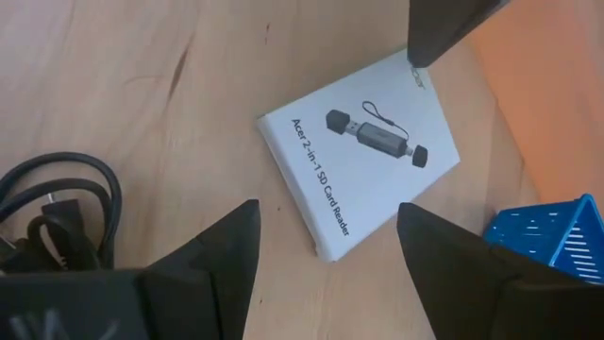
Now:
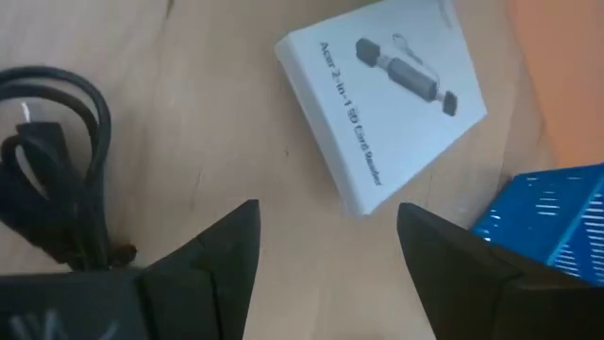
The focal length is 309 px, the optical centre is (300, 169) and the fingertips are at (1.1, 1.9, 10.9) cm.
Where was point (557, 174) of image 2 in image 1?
[539, 209]
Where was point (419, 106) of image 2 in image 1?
[388, 162]
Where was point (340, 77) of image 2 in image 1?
[310, 147]
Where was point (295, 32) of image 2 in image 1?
[271, 113]
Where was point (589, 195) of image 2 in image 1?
[567, 230]
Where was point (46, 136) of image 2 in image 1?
[66, 214]
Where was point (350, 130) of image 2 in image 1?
[320, 191]
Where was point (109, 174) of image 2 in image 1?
[119, 242]
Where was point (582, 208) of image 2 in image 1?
[562, 240]
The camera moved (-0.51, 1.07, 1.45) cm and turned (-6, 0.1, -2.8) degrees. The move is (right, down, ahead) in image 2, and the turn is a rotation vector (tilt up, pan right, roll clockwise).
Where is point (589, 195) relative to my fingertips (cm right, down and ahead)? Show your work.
Match in image 1: (567, 230)
Lens distortion: small
Corrected for the turn = (567, 230) rotated by (6, -0.1, 2.8) degrees = (559, 210)
Disparity in x = 559 - 589 = -30 px
Pixels from centre = 559 - 300 = 259 px
Depth = (focal length * move right - pixels from centre * move ahead) / disparity = (309 * (-0.51) - 259 * 1.45) / (-30) = (-157.59 - 375.55) / (-30) = -533.14 / (-30) = 17.8 cm
Right of the camera ≈ 16.8 cm
Down from the camera ≈ 1.5 cm
Offset = (right, down, depth) - fingertips = (16.8, 1.5, 17.8) - (1.1, 1.9, 10.9) = (15.7, -0.4, 6.9) cm
Between the fingers? no
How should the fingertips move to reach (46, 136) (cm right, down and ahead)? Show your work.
Match in image 1: (66, 214)
Lens distortion: small
Corrected for the turn = (66, 214) rotated by (6, -0.1, 2.8) degrees = (66, 170)
Disparity in y = 170 - 136 = 34 px
Pixels from centre = 170 - 169 = 1 px
Depth = (focal length * move down - pixels from centre * move ahead) / disparity = (309 * 1.07 - 1 * 1.45) / 34 = (330.63 - 1.45) / 34 = 329.18 / 34 = 9.7 cm
Right of the camera = (x - centre x) * depth / focal length = (46 - 300) * 9.7 / 309 = -8.0 cm
Down from the camera = (y - centre y) * depth / focal length = (136 - 169) * 9.7 / 309 = -1.0 cm
Offset = (right, down, depth) - fingertips = (-8.0, -1.0, 9.7) - (1.1, 1.9, 10.9) = (-9.1, -2.9, -1.2) cm
Between the fingers? no
